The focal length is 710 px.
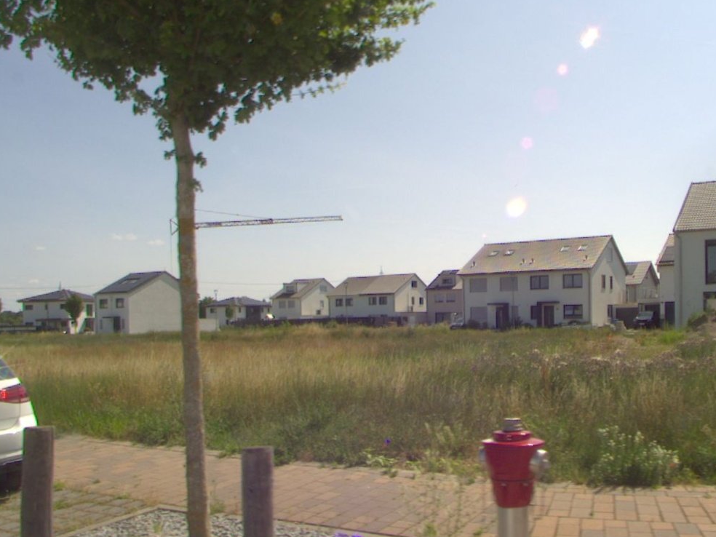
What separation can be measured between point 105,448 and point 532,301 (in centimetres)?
6489

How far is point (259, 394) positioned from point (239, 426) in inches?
37.3

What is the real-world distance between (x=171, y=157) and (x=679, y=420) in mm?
5343

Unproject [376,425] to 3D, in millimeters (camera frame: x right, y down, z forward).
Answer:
(219, 1712, 8008)

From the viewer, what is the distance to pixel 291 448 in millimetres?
7542

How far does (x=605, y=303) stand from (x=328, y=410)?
66972 millimetres

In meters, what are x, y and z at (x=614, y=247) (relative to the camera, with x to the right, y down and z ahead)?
(27.07, -2.17, 73.48)

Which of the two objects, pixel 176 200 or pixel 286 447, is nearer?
pixel 176 200

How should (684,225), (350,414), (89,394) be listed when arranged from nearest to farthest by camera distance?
1. (350,414)
2. (89,394)
3. (684,225)

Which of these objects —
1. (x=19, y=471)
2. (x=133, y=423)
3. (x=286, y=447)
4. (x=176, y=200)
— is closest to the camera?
(x=176, y=200)

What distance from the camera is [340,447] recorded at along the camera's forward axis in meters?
7.43

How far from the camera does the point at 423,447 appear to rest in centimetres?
753

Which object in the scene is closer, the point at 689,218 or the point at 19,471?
the point at 19,471

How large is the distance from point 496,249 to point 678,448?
7287 centimetres

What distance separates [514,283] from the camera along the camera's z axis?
71448 mm

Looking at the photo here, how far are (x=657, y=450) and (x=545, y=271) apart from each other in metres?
64.9

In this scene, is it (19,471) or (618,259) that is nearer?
(19,471)

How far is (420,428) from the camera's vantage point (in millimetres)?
7707

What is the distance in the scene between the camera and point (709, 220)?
39.4 metres

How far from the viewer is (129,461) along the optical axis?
7.71 metres

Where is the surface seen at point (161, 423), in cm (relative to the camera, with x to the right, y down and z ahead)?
(-231, 178, 866)

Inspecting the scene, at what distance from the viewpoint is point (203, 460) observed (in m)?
7.61

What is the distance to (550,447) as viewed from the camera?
6.63 m
